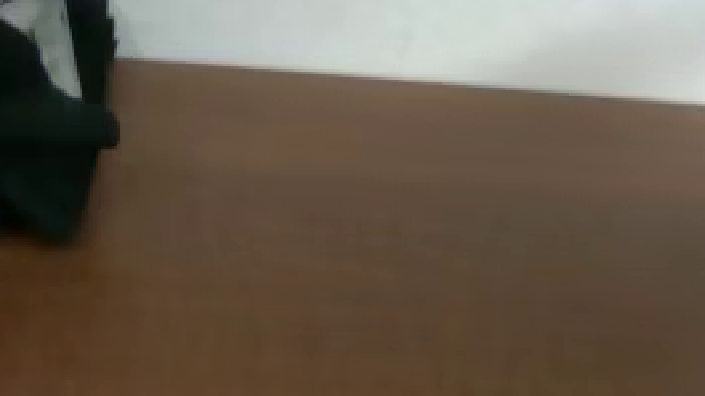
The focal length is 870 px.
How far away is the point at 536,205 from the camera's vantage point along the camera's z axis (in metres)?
0.509

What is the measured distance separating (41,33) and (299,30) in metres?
0.193

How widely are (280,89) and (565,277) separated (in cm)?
24.3

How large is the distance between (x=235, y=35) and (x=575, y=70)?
25.3 centimetres

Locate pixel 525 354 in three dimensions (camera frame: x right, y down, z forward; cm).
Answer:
(7.6, 7.0, 39.4)

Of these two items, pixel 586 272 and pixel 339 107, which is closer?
pixel 586 272

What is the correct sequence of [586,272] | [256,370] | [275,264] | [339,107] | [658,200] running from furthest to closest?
[339,107] > [658,200] > [586,272] > [275,264] > [256,370]

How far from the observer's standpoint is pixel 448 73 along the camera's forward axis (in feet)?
2.110

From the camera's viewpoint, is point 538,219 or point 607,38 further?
point 607,38

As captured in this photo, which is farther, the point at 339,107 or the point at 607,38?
the point at 607,38

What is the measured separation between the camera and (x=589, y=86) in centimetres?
66.3

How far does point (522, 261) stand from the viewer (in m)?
0.457

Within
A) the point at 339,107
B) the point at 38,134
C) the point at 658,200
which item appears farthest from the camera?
the point at 339,107

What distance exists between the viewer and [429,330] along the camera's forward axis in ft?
1.303

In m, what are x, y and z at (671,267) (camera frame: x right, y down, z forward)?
(0.168, 0.036, 0.475)

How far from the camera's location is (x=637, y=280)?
18.09 inches

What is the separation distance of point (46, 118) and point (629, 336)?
0.292 metres

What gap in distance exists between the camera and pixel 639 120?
2.098ft

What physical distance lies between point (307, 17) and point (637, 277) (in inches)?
11.24

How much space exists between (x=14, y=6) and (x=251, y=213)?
18.4 centimetres

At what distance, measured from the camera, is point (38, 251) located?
0.399m

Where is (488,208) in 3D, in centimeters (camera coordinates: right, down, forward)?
(7.5, 0.6, 49.8)

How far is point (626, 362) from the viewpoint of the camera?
40.0 centimetres
